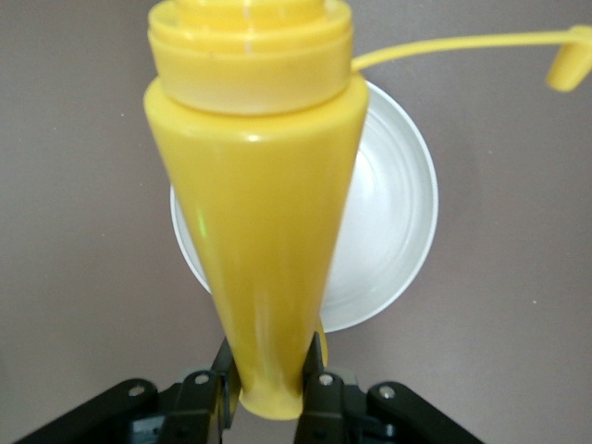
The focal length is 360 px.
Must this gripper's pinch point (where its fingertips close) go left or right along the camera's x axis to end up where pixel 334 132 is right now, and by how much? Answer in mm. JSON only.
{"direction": "right", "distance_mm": 26}

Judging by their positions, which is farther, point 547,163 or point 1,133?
point 1,133

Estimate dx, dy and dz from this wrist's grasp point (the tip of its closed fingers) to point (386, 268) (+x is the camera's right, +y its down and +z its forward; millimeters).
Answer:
(77, -25, 107)

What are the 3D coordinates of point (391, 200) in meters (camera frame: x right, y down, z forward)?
(0.070, -0.017, 0.270)

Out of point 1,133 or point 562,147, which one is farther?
point 1,133

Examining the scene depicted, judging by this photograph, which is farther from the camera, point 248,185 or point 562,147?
point 562,147

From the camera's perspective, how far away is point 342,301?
27.9 centimetres

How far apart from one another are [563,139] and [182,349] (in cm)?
35.0

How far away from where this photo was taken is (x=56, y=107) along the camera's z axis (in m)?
0.312

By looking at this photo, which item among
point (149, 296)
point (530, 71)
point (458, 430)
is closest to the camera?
point (458, 430)

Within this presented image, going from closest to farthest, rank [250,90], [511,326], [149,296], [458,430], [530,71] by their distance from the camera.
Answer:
[250,90], [458,430], [530,71], [511,326], [149,296]

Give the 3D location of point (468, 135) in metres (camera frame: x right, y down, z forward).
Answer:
(0.127, -0.065, 0.265)

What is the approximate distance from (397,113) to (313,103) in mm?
202

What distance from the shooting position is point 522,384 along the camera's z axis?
0.923ft

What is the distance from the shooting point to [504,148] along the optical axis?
0.262 metres

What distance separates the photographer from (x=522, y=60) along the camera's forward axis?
25.3 centimetres

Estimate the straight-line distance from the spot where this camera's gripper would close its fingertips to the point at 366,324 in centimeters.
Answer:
14.8

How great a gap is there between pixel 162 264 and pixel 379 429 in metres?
0.258

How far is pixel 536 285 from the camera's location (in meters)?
0.271

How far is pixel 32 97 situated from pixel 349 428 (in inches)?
14.55

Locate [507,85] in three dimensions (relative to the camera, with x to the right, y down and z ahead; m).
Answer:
(0.151, -0.100, 0.256)

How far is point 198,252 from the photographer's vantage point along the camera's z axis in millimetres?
87

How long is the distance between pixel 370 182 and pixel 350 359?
14.8 centimetres

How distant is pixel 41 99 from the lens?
314mm

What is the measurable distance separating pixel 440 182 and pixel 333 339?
0.502 feet

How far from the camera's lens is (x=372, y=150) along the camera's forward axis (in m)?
0.267

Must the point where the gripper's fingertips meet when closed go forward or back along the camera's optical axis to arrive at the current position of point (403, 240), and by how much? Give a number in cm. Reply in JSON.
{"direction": "forward", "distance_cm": 10.2}
